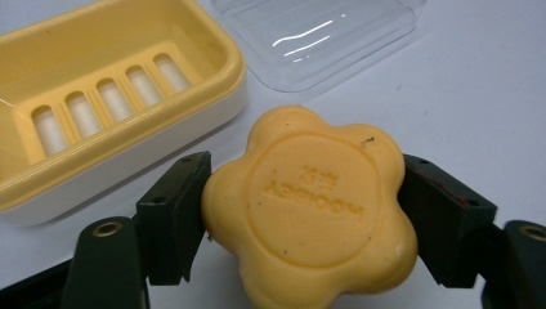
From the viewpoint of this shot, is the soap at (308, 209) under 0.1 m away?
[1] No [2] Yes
2
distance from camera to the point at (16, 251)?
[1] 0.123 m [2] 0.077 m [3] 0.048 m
1
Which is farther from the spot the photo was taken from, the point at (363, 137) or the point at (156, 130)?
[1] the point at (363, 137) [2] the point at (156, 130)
2
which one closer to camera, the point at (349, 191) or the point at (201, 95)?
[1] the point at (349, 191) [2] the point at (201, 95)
1
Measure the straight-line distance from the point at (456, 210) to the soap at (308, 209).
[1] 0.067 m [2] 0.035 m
2
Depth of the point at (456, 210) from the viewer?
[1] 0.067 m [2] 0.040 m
1
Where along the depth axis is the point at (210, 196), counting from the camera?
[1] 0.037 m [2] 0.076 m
2
